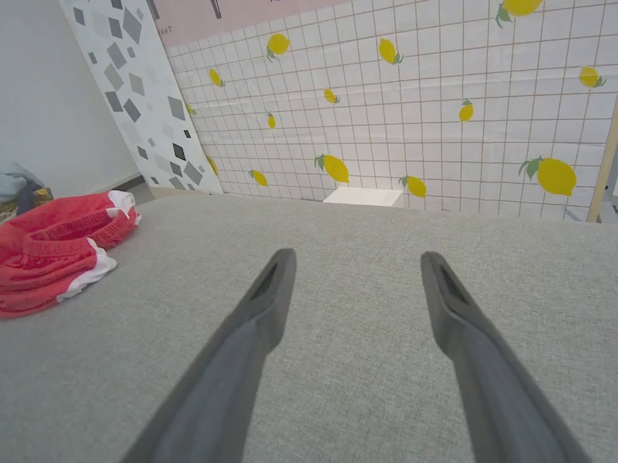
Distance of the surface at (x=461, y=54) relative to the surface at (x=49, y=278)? Looks like 77.7 centimeters.
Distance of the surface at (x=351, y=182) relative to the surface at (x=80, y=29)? Looks like 120.7 centimeters.
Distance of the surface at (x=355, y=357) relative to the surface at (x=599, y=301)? Looks like 17.0 centimeters.
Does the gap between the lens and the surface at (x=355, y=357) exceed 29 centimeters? no
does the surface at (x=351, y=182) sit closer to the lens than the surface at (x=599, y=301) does no
